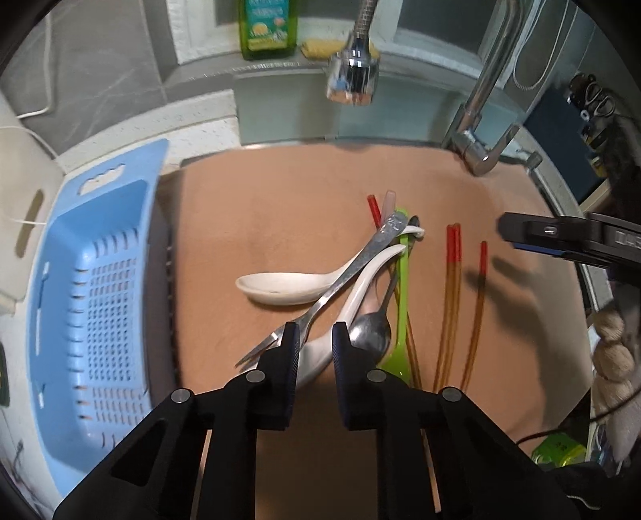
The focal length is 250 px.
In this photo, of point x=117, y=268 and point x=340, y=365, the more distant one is point x=117, y=268.
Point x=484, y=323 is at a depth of 19.1 centimeters.
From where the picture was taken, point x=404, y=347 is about 18.2 centimeters away.
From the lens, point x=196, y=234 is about 22.1 centimeters away.
